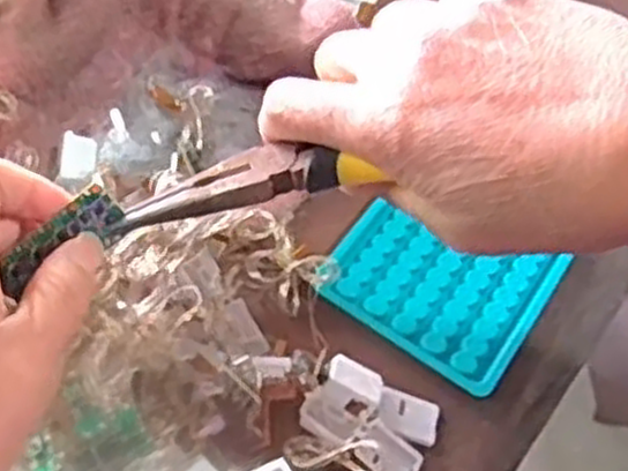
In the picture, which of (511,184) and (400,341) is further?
(400,341)

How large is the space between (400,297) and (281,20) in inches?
6.43

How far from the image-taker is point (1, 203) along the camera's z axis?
283 mm

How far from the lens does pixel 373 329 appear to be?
0.441m

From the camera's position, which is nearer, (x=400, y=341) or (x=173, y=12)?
(x=400, y=341)

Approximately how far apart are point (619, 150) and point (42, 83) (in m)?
0.281

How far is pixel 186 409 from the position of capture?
0.383 metres

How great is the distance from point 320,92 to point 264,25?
8.59 inches

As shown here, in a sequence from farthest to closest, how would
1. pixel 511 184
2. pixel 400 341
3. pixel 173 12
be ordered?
pixel 173 12
pixel 400 341
pixel 511 184

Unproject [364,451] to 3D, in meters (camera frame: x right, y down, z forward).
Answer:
(0.020, 0.091, 0.398)

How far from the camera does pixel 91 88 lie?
45.7 centimetres

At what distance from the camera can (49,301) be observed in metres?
0.272

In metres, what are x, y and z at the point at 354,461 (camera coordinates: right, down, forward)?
(0.016, 0.094, 0.392)

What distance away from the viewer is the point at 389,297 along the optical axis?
1.500 ft

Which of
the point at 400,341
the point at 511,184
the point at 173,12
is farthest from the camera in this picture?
the point at 173,12

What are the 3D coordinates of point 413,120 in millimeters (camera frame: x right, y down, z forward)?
(28, -33, 267)

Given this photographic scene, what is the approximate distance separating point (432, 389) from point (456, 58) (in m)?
0.203

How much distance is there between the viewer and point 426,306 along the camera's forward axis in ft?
1.495

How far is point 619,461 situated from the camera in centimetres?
125.8

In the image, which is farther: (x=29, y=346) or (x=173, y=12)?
(x=173, y=12)

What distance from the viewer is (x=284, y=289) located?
17.30 inches

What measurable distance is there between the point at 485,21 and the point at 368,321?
199mm

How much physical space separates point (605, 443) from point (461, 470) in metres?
0.926
